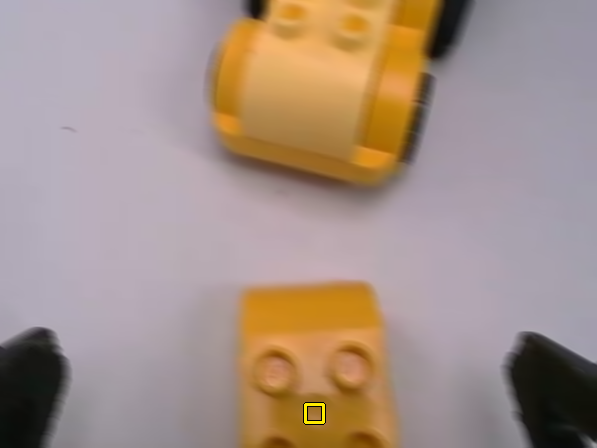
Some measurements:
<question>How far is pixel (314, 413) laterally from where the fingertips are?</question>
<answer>6 mm to the right</answer>
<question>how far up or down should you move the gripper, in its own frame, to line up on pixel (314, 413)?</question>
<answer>9 mm down</answer>
